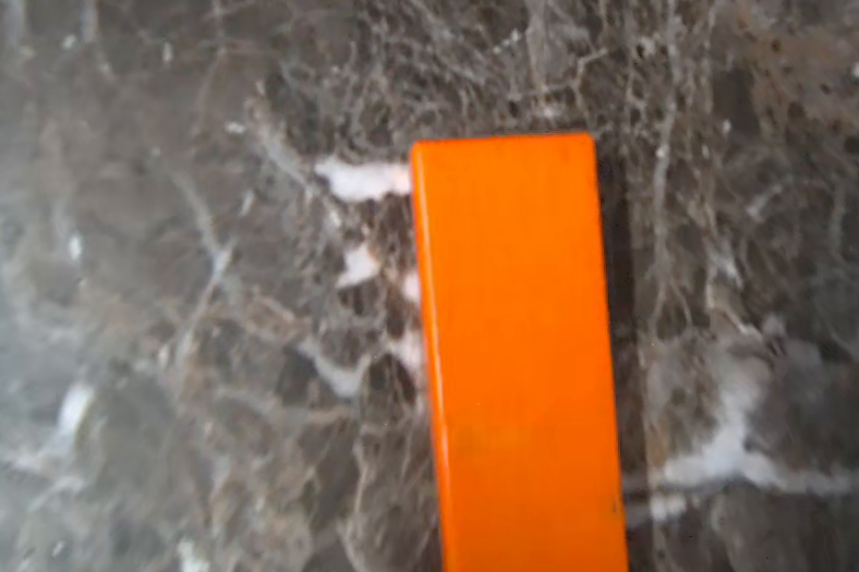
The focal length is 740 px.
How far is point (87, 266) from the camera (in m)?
0.115
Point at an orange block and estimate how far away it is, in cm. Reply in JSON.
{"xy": [508, 192], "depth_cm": 11.4}
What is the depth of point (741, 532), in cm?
13.7
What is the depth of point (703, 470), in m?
0.136
